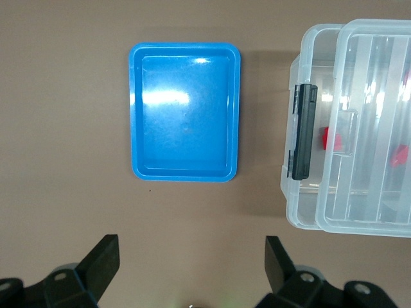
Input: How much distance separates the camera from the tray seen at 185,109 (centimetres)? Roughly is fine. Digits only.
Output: 63
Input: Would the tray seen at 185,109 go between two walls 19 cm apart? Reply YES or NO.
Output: NO.
